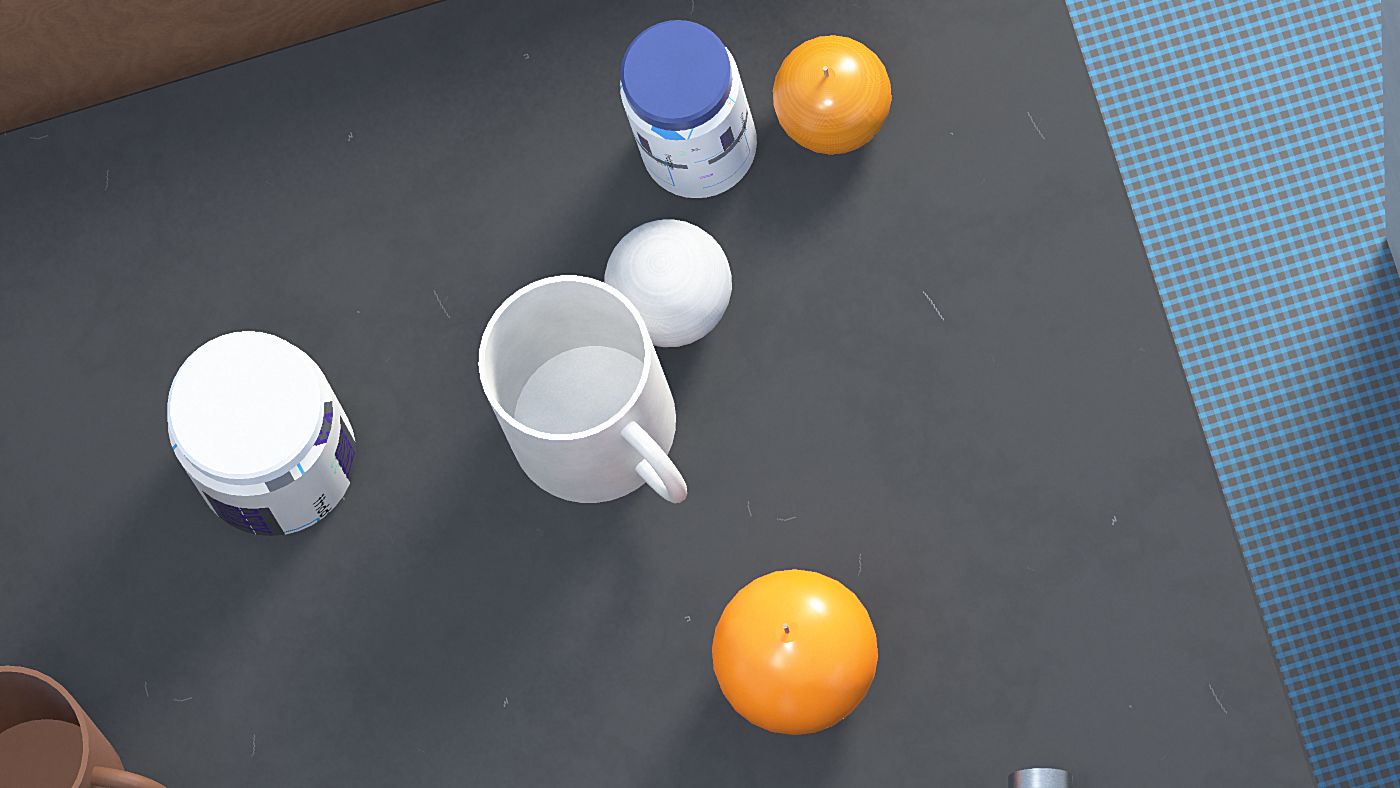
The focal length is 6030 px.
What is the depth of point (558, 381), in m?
3.17
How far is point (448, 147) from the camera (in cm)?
322.3
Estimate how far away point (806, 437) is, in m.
3.15
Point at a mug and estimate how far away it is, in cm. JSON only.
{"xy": [580, 391], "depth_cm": 316.7}
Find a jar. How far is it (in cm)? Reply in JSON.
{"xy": [687, 109], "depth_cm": 309.2}
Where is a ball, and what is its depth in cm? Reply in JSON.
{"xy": [672, 280], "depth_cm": 311.6}
